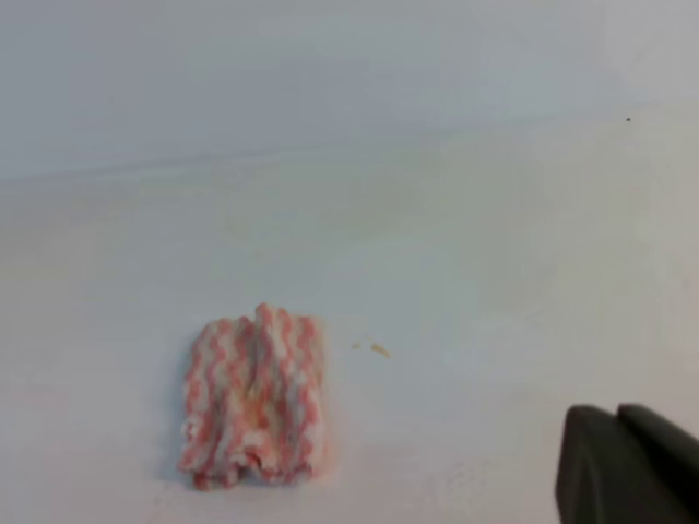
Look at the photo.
Tell me the distance between the camera and the rag. [centimetres] Answer: About 33.7 cm.
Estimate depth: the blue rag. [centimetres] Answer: I'd need a view that shows the blue rag, and this one doesn't.
i need the depth for the surface at (690, 236)
[centimetres] Answer: About 42.5 cm.
